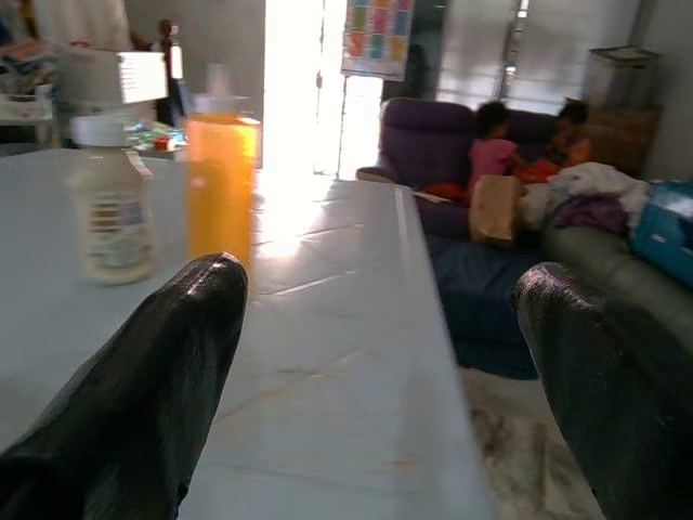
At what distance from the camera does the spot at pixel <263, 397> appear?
Somewhere near 252 millimetres.
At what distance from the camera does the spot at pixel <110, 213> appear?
Somewhere near 344 millimetres.
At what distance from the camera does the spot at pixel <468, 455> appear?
Somewhere near 228 millimetres.
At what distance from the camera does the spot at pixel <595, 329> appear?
Somewhere near 72 millimetres.
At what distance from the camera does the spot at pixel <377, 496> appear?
Somewhere near 197 millimetres.
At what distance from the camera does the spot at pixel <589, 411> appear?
Somewhere near 74 millimetres.
